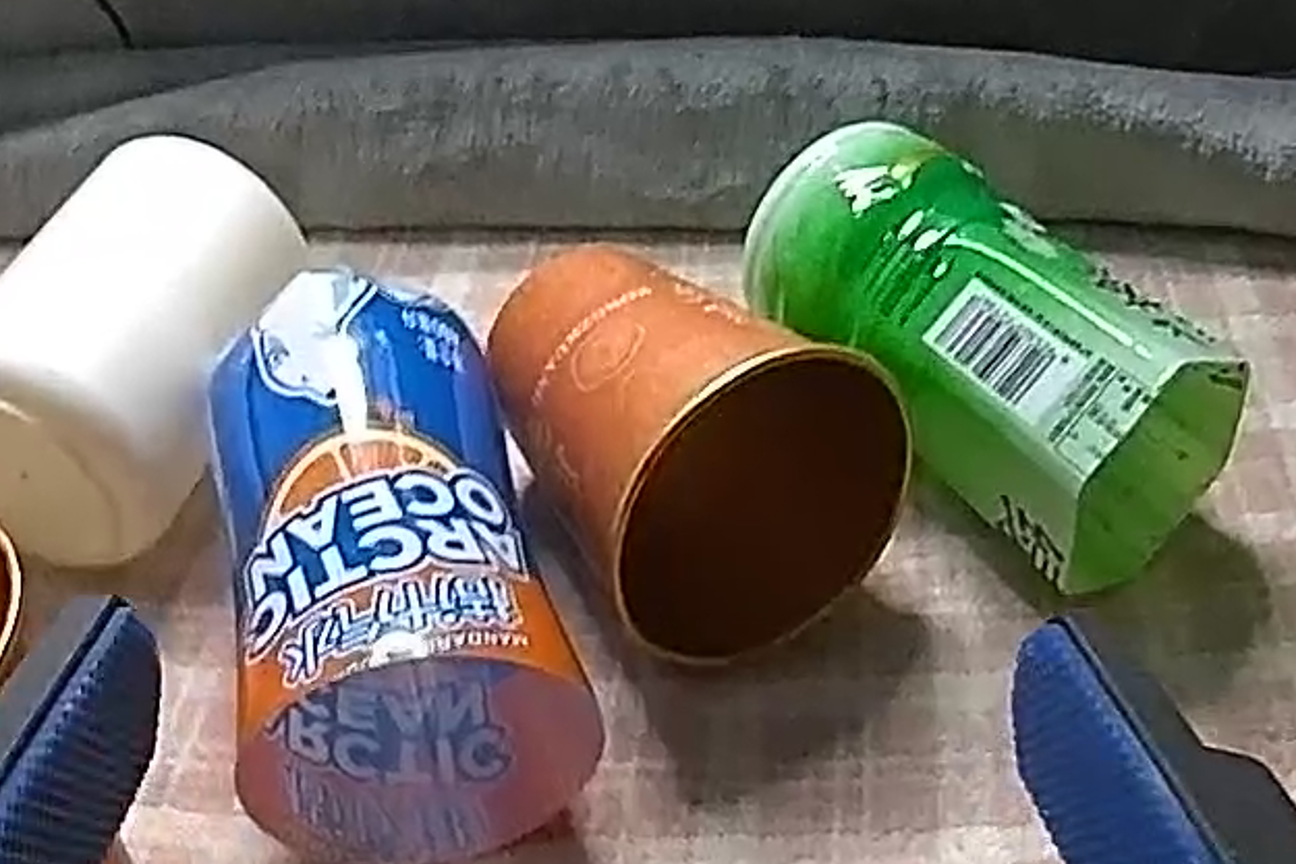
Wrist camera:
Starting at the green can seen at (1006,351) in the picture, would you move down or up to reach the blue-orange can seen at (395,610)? down
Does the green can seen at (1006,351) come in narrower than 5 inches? yes
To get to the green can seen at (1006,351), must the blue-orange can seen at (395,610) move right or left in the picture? right
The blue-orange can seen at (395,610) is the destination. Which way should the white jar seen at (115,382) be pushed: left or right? right
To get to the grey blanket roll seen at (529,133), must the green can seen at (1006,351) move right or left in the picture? left
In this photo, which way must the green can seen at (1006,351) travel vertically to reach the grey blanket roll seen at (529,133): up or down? up
